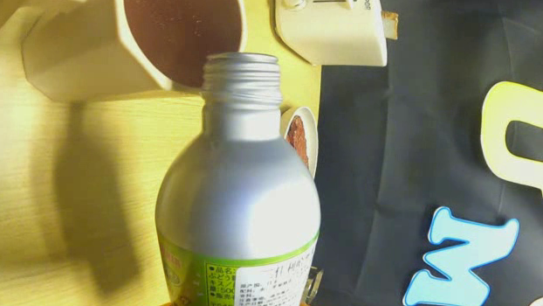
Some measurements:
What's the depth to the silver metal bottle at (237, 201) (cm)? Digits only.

8.0

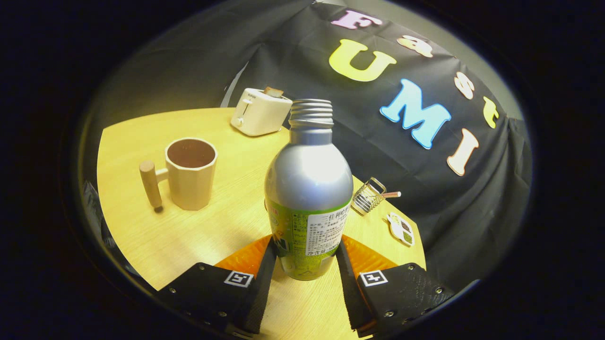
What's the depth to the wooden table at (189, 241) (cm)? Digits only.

17.5

